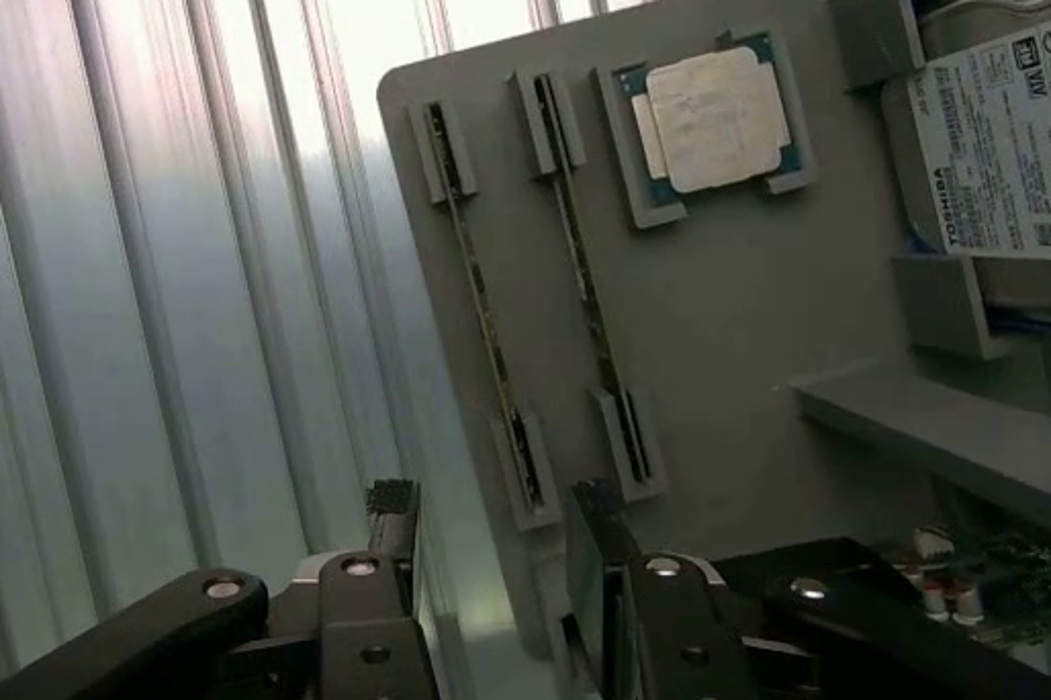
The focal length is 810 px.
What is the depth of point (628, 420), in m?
0.26
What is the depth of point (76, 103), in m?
0.28
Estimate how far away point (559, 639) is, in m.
0.25
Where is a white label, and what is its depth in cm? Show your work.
Location: (1009, 109)
Opposite edges: (1006, 37), (1006, 256)
Size in the image = 256 - 37 = 219 px
Real size ≈ 6.3 cm
Depth = focal length · real size / size in the image = 810 · 6.3 / 219 = 23.3 cm
